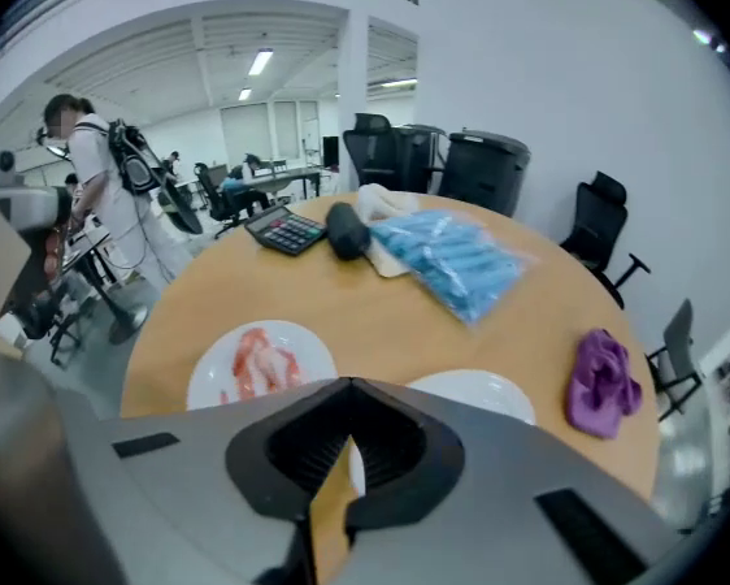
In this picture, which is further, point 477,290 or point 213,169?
point 213,169

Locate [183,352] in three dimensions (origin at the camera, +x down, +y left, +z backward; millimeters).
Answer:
(80, 226, -185)

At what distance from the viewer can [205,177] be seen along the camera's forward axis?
5.590 ft

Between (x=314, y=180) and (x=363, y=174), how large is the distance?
102.7 cm

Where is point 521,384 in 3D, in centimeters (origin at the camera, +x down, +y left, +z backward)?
(10.8, -18.2, -18.5)

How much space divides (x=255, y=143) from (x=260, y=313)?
19.361ft

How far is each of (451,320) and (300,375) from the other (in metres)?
0.196

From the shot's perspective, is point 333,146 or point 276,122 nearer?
point 333,146

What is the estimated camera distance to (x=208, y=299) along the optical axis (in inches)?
9.90

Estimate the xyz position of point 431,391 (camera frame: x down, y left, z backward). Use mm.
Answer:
(95, -64, -173)

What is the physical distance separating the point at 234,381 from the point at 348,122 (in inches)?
94.65

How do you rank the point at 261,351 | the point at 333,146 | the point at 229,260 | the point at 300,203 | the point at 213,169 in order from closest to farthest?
the point at 261,351
the point at 229,260
the point at 300,203
the point at 333,146
the point at 213,169

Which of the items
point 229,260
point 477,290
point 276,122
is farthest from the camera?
point 276,122

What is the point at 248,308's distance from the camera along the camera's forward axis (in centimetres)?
24.7

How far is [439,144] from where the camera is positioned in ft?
5.091

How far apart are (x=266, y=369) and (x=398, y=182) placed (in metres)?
1.820

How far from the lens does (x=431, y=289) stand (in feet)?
0.916

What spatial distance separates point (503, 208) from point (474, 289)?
56.07 inches

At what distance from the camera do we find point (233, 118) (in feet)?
10.309

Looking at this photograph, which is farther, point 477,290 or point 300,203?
point 300,203

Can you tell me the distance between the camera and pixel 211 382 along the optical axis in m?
0.160

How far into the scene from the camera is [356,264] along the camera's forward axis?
32.7 cm

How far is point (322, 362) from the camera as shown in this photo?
0.193 meters
